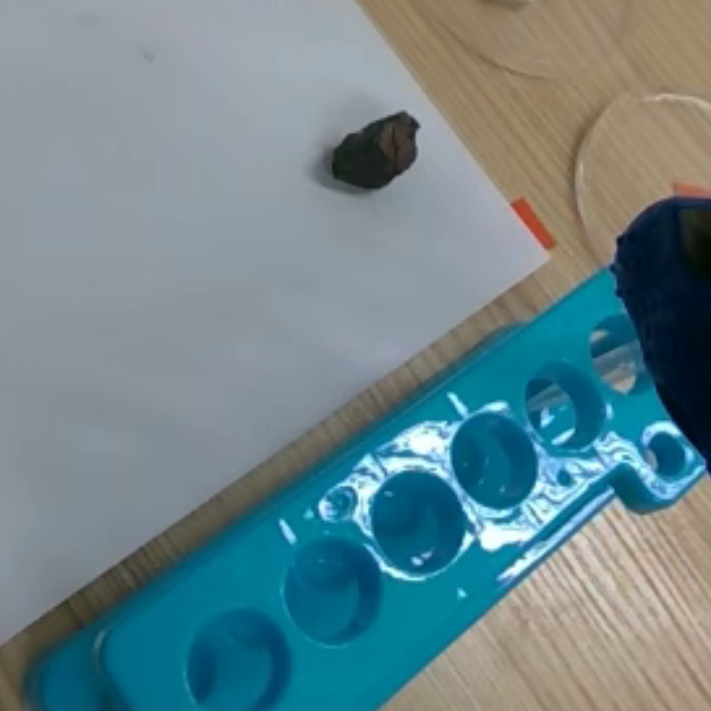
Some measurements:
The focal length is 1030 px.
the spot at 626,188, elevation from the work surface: 0.0 inches
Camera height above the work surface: 10.5 inches
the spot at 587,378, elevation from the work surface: 0.7 inches
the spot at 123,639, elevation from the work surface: 0.7 inches
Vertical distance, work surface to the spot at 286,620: 0.8 inches
